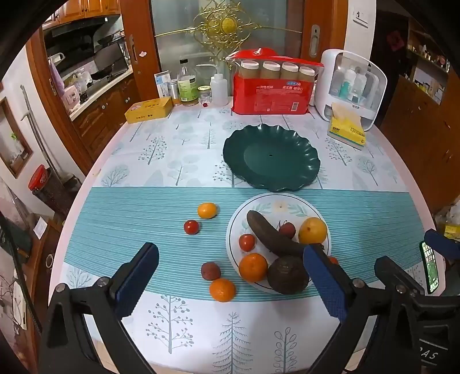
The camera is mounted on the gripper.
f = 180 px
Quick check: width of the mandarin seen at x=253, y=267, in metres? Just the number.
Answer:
0.045
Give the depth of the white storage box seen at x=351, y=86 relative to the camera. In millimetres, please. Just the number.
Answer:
465
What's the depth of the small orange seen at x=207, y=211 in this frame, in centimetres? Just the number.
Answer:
31.8
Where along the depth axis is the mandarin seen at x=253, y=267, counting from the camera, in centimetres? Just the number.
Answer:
24.5
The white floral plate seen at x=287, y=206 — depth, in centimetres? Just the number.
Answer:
34.9
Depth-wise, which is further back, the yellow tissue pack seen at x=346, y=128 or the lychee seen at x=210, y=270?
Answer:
yellow tissue pack
